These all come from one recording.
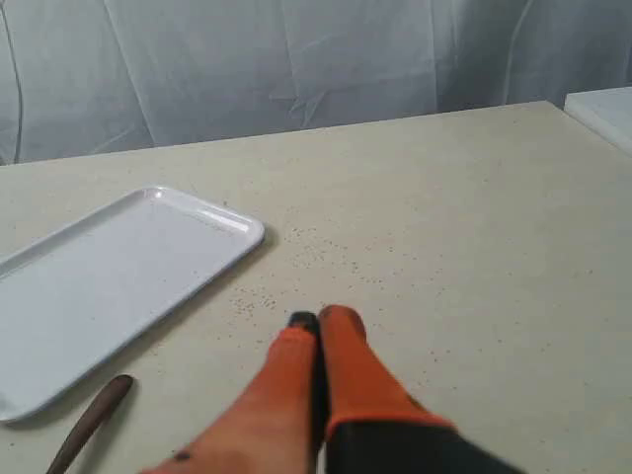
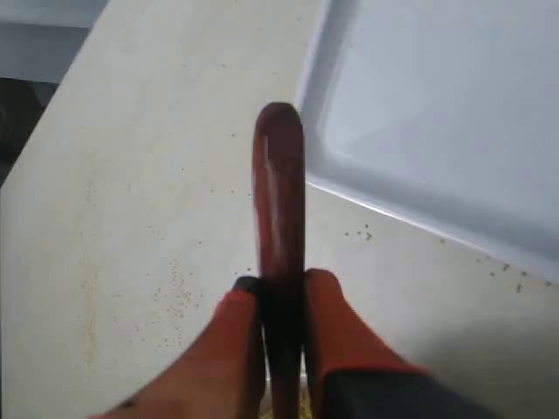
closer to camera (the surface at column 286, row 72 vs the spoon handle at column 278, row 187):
The spoon handle at column 278, row 187.
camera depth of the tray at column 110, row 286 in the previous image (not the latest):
43 cm.
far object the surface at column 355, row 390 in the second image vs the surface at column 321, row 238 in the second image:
The surface at column 321, row 238 in the second image.
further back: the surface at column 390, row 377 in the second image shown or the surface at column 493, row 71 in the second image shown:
The surface at column 493, row 71 in the second image shown.
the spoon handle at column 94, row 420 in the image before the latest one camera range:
31 cm.
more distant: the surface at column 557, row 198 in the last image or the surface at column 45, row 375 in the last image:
The surface at column 45, row 375 in the last image.
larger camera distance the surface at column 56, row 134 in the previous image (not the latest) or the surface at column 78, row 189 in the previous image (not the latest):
The surface at column 56, row 134 in the previous image (not the latest).
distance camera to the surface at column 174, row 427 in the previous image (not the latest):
31 cm.
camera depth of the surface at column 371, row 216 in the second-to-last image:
49 cm.
